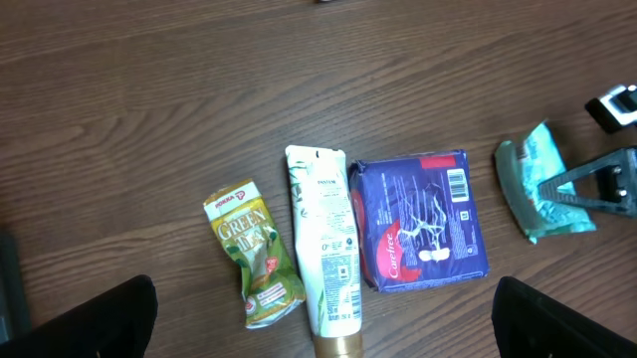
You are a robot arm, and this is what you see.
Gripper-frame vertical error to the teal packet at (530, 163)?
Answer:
Down 6 centimeters
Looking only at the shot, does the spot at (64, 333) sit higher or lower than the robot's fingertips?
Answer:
Lower
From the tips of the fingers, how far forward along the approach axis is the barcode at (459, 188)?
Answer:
Approximately 21 centimeters
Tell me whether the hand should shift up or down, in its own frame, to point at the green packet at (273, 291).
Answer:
Down
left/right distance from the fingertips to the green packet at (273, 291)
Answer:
Left 4 centimeters
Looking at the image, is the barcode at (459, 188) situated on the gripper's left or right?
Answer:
Right
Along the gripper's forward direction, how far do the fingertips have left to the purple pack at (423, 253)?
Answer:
Approximately 17 centimeters
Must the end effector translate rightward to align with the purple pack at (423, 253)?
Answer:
Yes
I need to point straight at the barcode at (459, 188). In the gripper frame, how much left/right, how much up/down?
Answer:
Right 14 centimeters; down 8 centimeters
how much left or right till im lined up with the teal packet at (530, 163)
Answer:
Right 23 centimeters
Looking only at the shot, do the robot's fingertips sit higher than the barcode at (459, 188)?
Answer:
No
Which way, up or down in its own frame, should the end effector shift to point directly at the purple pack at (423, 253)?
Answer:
Down
